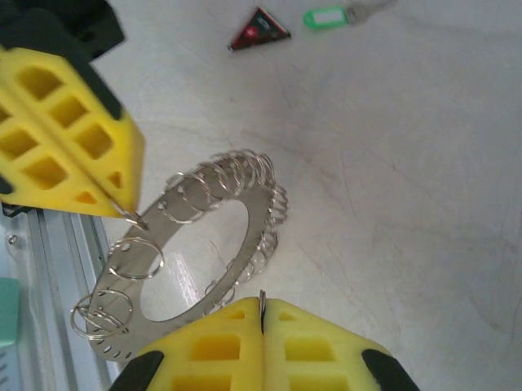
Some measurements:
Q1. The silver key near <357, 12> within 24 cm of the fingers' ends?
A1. no

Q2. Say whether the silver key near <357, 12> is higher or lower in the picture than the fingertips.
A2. higher

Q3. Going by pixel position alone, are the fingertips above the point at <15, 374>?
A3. yes

